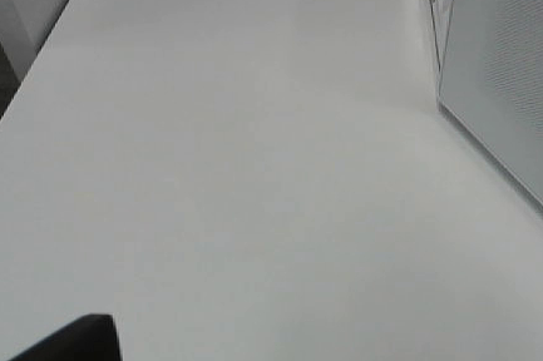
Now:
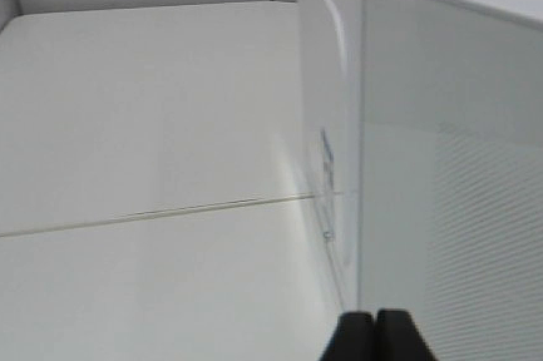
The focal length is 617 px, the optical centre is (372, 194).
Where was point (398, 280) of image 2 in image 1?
[478, 1]
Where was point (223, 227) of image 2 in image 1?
out of view
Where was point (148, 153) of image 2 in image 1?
out of view
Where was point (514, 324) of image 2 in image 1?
[540, 22]
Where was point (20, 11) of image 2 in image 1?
out of view
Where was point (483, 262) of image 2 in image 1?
out of view
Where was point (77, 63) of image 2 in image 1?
out of view
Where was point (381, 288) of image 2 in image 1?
[467, 9]
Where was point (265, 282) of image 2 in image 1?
[383, 26]
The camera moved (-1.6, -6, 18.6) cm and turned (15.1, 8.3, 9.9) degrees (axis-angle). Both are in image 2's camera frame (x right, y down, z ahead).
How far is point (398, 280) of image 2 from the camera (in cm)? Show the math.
Same point in image 1: (478, 1)
Lens distortion: small
Corrected for the turn = (478, 1) rotated by (-15.1, -8.3, -9.9) degrees = (366, 163)
Parallax in y = 163 - 280 = -117 px
Pixels from centre = 163 - 194 = -31 px
Depth = (focal length × move down - pixels from centre × move ahead) / parallax = (617 × (-6) - (-31) × 18.6) / (-117) = (-3702 - (-576.6)) / (-117) = -3125.4 / (-117) = 26.7 cm
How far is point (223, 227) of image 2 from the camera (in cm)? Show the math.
Same point in image 1: out of view, so can't triangulate
Depth ≈ 52.7 cm
